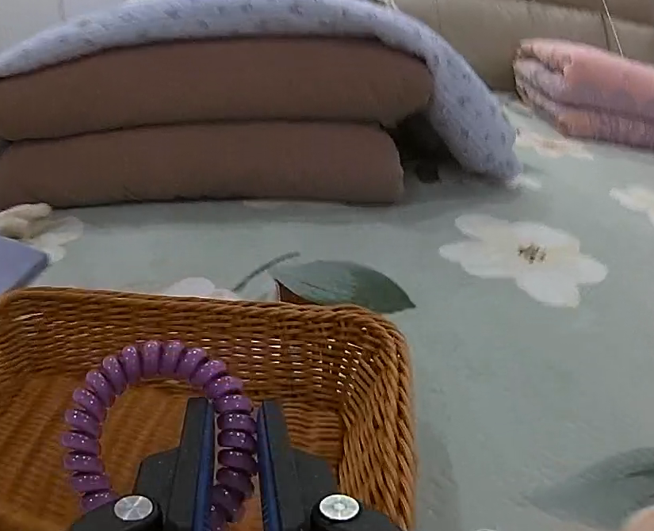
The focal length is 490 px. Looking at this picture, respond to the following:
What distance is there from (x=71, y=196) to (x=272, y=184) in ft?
0.94

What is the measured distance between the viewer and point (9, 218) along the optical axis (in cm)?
49.6

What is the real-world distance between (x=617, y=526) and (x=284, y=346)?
0.24 metres

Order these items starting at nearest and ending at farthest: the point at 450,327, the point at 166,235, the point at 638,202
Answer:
the point at 450,327 < the point at 166,235 < the point at 638,202

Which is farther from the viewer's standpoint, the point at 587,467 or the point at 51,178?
the point at 51,178

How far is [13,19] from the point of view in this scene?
4.434ft

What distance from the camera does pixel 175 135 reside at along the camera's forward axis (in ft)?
1.97

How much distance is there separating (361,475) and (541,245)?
1.364 ft

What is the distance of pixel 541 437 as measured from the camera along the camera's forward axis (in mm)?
286

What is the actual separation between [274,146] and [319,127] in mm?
64

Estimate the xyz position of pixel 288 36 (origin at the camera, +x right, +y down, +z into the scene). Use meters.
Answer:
(-0.038, -0.293, 0.573)

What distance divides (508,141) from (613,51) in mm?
1281

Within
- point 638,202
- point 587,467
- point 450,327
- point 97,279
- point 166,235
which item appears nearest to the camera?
point 587,467

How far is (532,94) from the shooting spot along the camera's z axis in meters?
1.30

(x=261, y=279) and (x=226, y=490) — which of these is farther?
(x=261, y=279)

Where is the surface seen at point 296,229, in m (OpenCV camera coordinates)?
(-0.034, -0.041, 0.561)

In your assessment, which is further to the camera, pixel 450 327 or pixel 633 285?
pixel 633 285

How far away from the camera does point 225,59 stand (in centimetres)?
56.7

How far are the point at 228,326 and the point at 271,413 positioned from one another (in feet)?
0.63

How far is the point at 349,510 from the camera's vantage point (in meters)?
0.08

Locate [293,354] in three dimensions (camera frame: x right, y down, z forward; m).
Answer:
(-0.020, 0.055, 0.298)

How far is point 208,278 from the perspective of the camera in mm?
460

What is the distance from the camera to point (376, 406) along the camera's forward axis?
0.804 feet
